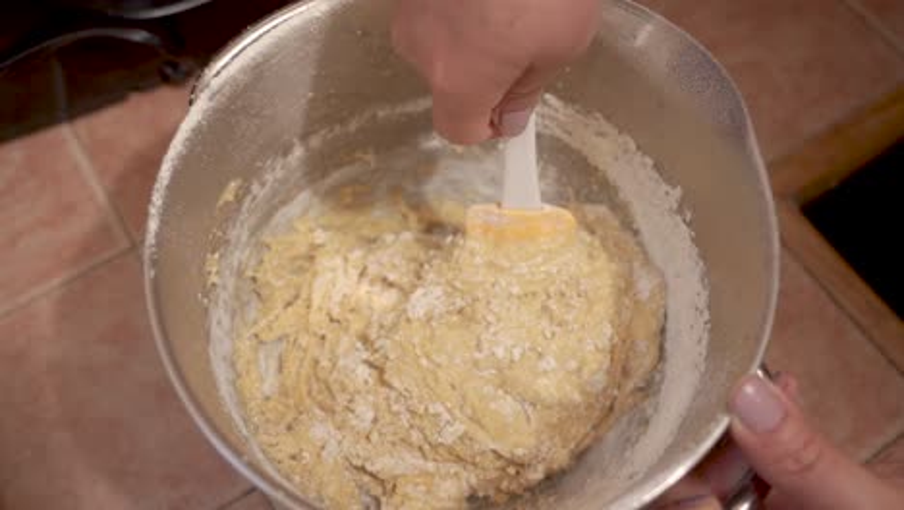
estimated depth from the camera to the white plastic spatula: 25.8in
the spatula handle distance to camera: 25.3in
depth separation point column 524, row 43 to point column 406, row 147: 8.4in
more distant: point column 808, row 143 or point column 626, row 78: Point column 808, row 143
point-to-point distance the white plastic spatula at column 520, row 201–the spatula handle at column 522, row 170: 0.8in
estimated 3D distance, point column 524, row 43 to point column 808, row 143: 15.2in
